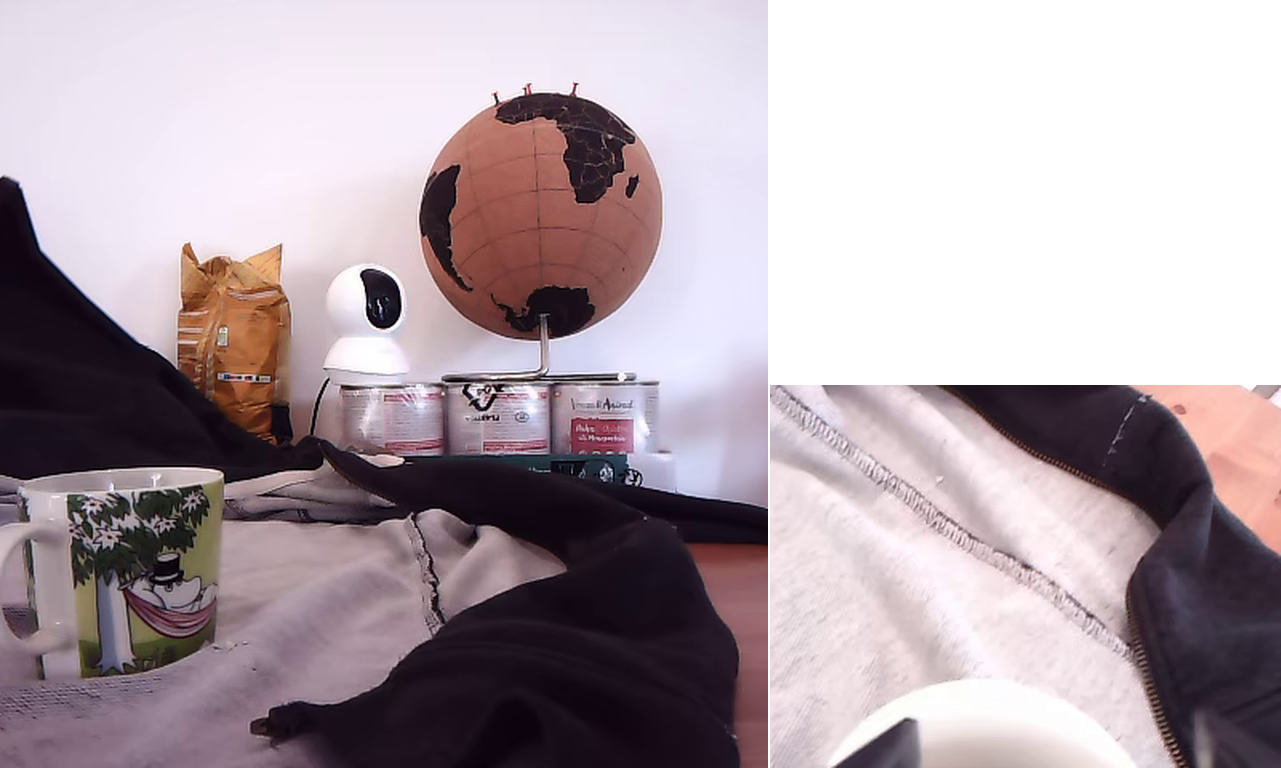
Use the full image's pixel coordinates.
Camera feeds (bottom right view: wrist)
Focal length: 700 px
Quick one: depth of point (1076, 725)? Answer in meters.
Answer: about 0.184 meters
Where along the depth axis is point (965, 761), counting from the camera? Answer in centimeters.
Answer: about 19.1 centimeters
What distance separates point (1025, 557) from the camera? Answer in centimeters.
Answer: about 31.7 centimeters
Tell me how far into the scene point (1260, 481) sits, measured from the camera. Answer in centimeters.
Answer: about 41.7 centimeters
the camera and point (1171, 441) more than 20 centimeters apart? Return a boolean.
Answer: true
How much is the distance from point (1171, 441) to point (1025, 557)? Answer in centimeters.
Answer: about 10.0 centimeters
